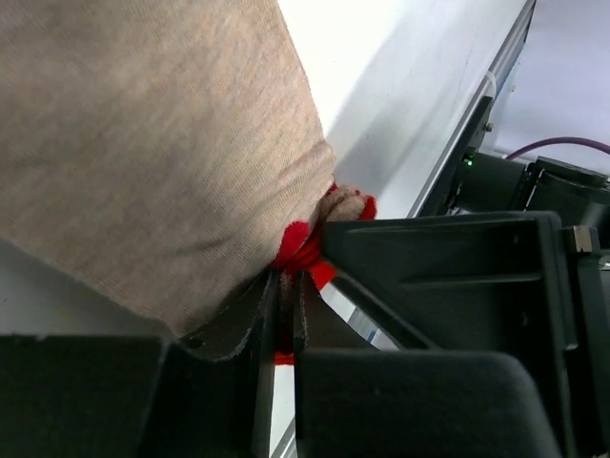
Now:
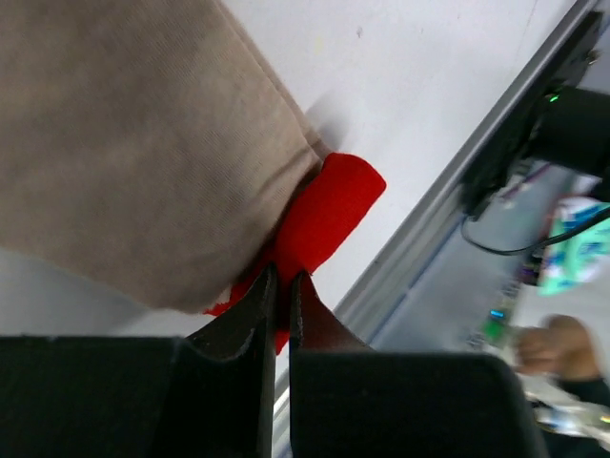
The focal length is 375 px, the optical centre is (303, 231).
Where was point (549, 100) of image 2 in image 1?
[467, 164]
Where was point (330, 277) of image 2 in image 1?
hidden
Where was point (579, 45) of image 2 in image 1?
[481, 121]
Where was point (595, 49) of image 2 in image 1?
[489, 122]
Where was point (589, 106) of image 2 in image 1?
[495, 168]
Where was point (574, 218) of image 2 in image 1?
hidden
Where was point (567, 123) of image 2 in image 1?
[482, 181]
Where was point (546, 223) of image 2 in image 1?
hidden
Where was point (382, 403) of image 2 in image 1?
on the gripper
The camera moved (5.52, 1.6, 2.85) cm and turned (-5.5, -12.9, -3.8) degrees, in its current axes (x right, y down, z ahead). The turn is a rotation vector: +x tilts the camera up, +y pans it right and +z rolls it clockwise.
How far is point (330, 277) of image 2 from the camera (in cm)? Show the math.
In image 1: hidden, so can't triangulate
Estimated depth ≈ 21.7 cm
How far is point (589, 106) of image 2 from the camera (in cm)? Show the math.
In image 1: (495, 168)
Lens distortion: small
Corrected for the turn = (495, 168) rotated by (5.5, 12.9, 3.8) degrees = (630, 135)
Parallax in x = 630 − 589 = 41 px
Pixels from centre = 630 − 303 = 327 px
Depth = (focal length × move right − pixels from centre × move ahead) ÷ parallax = (375 × 5.52 − 327 × 2.85) ÷ 41 = (2070 − 931.95) ÷ 41 = 1138.05 ÷ 41 = 27.8 cm
